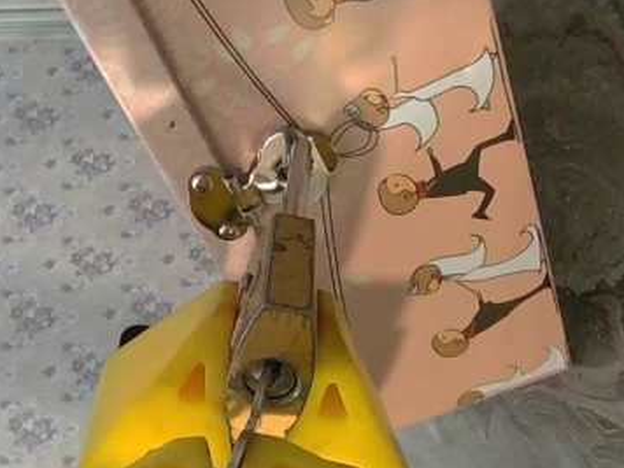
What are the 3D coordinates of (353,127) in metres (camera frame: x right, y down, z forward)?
(0.010, -0.026, 0.170)

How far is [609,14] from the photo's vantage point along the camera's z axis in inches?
8.30

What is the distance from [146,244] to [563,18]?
0.58 metres

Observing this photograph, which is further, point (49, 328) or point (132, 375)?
point (49, 328)

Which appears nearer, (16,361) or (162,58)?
(162,58)

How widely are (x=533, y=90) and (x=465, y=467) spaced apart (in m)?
0.18

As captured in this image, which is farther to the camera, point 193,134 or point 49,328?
point 49,328

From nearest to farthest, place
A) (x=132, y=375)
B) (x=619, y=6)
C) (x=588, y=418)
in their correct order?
(x=132, y=375)
(x=619, y=6)
(x=588, y=418)

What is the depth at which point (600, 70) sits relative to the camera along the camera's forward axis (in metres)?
0.22

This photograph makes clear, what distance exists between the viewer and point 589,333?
9.05 inches

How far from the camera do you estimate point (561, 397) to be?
0.814 feet

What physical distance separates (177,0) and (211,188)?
4.4 cm

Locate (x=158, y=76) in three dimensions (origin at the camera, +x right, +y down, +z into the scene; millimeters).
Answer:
(-35, -36, 150)

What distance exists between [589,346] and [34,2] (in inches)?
29.17

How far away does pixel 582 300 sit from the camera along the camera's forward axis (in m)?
0.23

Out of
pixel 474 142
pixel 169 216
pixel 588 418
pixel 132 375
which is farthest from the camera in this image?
pixel 169 216

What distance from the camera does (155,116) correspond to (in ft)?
0.51

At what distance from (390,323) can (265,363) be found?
9.8 centimetres

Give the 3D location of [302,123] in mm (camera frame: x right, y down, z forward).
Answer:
(-3, -27, 166)

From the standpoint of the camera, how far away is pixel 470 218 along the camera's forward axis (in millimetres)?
189

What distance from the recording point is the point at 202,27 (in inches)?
5.85

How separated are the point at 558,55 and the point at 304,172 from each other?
12.5 cm

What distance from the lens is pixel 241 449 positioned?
3.45 inches
